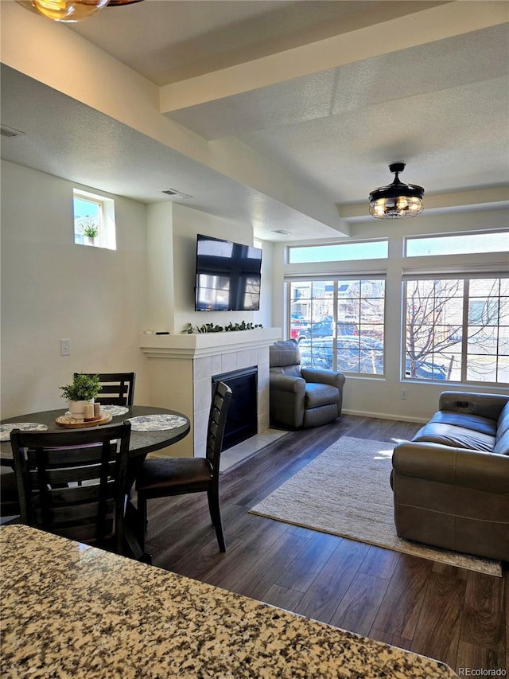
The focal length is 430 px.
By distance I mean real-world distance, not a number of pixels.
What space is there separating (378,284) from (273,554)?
4.41m

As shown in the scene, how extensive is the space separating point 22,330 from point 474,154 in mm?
4037

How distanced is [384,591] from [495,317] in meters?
4.28

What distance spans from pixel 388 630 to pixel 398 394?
425 cm

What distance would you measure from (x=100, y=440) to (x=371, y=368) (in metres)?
4.99

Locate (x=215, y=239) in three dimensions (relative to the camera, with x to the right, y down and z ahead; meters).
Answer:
(-0.41, -1.05, 4.55)

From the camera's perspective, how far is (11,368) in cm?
298

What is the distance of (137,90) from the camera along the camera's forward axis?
2438 mm

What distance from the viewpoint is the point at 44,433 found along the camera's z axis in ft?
5.74

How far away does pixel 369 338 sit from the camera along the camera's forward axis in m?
6.27

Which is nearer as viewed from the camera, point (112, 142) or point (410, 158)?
point (112, 142)

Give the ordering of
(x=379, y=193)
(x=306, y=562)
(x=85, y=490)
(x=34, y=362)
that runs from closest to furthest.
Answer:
1. (x=85, y=490)
2. (x=306, y=562)
3. (x=34, y=362)
4. (x=379, y=193)

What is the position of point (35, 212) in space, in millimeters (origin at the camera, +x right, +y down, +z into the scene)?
(-1580, -918, 3121)

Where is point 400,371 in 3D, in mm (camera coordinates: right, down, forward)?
(2029, 442, 6016)

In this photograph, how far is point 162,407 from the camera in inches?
166

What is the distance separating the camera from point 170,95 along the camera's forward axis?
2.57 meters

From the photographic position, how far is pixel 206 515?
3.16 m

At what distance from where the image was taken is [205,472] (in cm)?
266

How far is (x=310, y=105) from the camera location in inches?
97.5

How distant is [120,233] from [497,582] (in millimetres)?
3774

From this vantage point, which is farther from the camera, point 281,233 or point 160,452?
point 281,233

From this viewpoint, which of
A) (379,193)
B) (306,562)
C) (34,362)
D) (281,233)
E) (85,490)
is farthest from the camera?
(281,233)

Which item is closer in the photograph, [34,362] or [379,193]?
[34,362]
